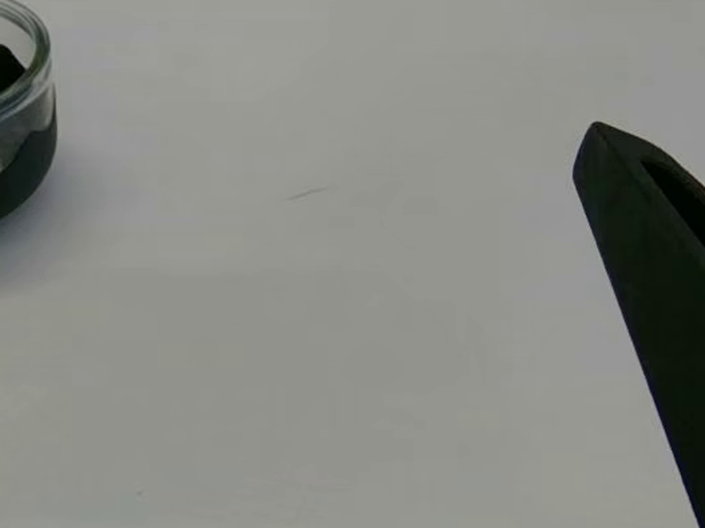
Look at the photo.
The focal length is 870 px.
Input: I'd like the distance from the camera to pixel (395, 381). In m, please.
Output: 0.278 m
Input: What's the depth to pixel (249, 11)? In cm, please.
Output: 42.0 cm
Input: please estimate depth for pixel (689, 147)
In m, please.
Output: 0.397 m
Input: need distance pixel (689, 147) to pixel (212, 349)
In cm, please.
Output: 23.0 cm
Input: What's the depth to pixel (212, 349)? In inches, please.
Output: 10.7 in
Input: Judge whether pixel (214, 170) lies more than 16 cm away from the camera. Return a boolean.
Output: true
